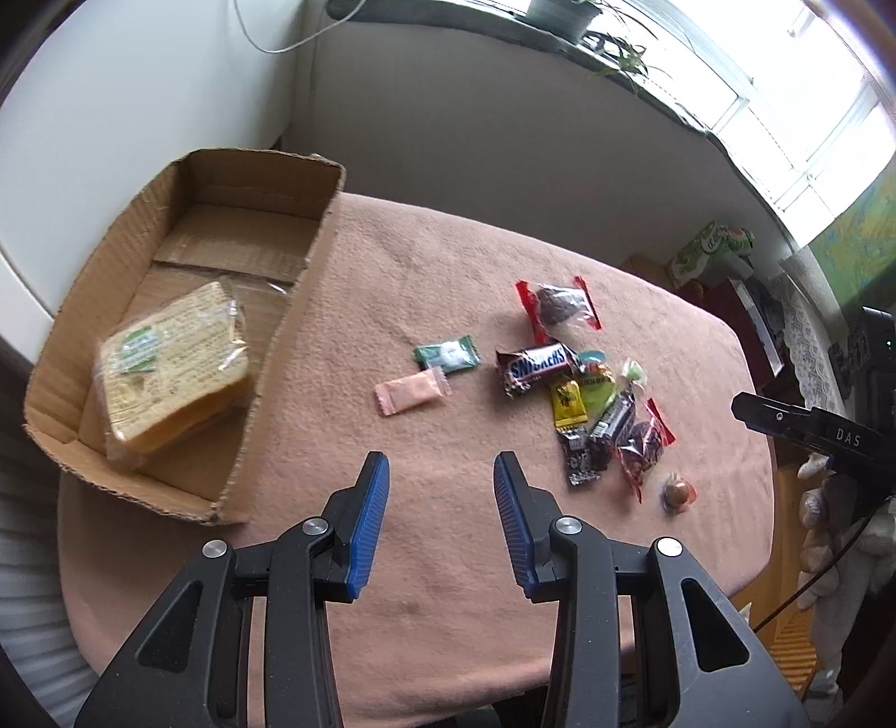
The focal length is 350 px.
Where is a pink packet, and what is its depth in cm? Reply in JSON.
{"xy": [412, 392], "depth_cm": 22.8}
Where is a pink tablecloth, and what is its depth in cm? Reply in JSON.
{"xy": [448, 616], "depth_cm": 17.5}
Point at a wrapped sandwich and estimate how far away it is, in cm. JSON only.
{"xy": [174, 370], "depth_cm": 14.9}
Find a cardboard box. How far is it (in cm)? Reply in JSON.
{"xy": [269, 359], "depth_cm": 14.9}
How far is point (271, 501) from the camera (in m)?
0.177
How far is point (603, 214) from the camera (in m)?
0.752
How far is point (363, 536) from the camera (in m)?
0.077
